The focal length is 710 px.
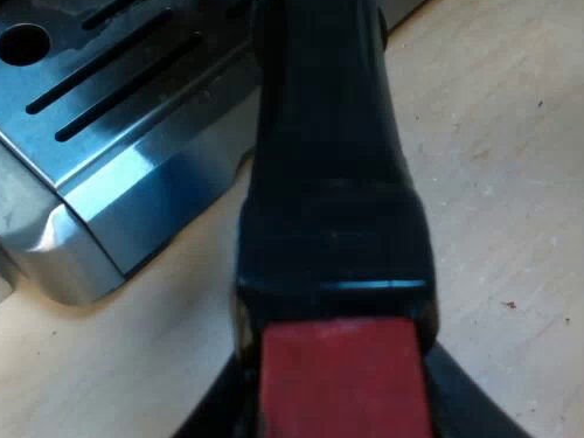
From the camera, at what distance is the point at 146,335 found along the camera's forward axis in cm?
27.5

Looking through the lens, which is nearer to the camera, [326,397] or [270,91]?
[326,397]

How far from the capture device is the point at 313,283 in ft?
0.285

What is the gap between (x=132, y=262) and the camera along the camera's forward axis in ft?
0.873

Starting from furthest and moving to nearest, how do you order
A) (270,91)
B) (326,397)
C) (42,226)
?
(42,226) → (270,91) → (326,397)

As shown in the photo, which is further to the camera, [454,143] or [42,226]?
[454,143]

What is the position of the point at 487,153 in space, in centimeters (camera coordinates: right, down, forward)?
(8.8, -2.9, 31.8)

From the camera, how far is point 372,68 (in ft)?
0.376

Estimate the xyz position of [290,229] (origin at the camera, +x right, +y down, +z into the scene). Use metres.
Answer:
(0.000, 0.001, 0.092)

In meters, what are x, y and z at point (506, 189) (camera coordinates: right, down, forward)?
(0.094, -0.013, 0.310)

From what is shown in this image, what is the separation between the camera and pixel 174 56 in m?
0.265

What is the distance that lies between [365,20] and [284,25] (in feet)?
0.046

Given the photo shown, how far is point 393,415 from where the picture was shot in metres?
0.083

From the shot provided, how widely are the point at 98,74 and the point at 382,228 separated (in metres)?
0.193

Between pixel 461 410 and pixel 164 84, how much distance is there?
197 millimetres

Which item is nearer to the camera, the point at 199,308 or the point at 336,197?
the point at 336,197

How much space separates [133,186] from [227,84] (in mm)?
52

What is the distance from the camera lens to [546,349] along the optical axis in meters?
0.278

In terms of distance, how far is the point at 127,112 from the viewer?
25.3 centimetres

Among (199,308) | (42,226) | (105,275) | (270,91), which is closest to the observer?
(270,91)

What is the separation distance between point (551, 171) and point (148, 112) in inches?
7.02

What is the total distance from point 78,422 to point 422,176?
6.75 inches

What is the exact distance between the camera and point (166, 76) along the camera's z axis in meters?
0.261
